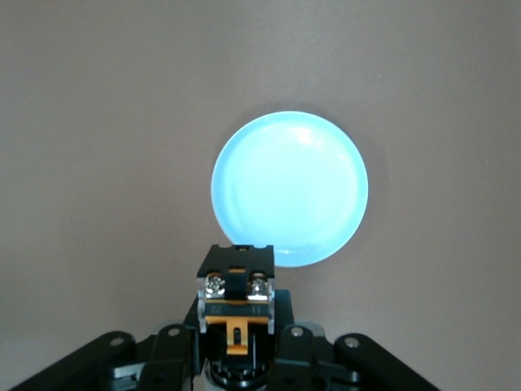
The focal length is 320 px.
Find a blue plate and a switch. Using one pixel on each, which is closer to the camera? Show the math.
Blue plate: pixel (288, 186), depth ≈ 39.1 cm
Switch: pixel (237, 296), depth ≈ 11.9 cm
Compare the depths: 11.9 < 39.1
Answer: switch
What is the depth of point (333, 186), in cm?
38.5
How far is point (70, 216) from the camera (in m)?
0.422
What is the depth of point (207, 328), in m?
0.124
